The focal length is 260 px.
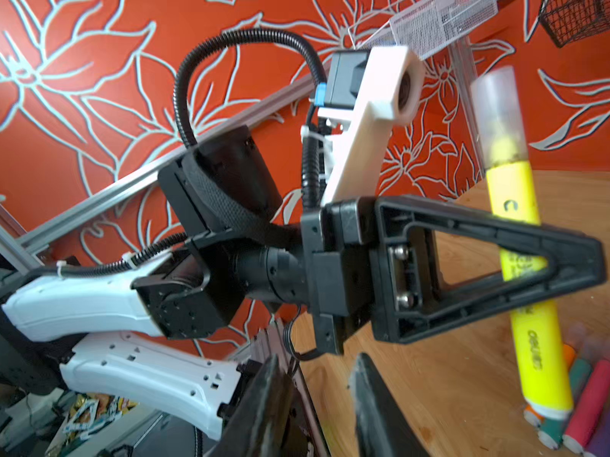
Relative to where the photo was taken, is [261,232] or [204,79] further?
[204,79]

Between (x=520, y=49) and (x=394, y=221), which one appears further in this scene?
(x=520, y=49)

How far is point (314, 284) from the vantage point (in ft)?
0.40

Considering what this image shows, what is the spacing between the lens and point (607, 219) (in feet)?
1.32

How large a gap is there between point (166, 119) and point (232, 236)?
448mm

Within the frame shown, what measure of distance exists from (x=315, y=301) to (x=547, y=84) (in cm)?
74.2

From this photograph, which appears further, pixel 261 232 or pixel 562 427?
pixel 562 427

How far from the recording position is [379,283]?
12.4cm

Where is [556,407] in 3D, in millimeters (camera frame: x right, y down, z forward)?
(98, 65, 97)

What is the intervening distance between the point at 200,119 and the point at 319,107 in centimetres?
45.6

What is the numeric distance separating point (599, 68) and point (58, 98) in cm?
98.1

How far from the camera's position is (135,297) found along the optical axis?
213mm

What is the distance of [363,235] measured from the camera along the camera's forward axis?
113 mm

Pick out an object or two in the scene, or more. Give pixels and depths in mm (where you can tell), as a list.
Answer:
- yellow pen [511,206]: 98 mm
- clear cap [500,111]

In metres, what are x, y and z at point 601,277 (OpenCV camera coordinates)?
(0.100, 0.016, 0.082)

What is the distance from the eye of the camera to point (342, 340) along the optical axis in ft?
0.39

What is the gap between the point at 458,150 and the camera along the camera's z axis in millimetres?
717

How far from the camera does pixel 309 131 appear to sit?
0.15 meters
